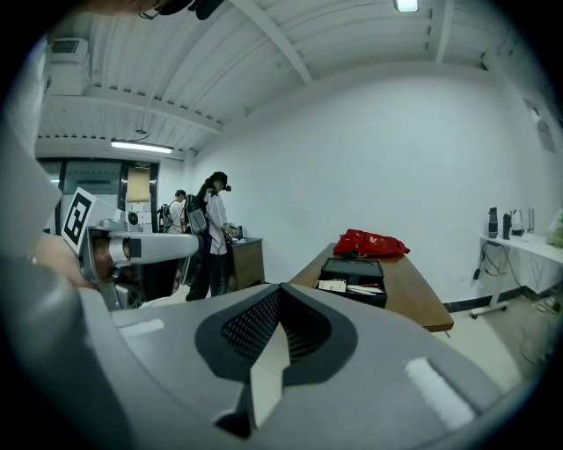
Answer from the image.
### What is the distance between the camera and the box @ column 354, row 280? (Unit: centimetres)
About 44.9 centimetres from the camera.

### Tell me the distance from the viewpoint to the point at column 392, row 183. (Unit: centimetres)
Looks like 94.0 centimetres.

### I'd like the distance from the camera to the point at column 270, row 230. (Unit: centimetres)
Close to 169.9 centimetres.

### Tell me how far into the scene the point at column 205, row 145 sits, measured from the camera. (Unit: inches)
It's 101.0 inches away.

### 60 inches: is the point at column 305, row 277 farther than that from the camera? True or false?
False.

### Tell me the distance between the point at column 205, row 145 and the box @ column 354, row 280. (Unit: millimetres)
~3556 millimetres

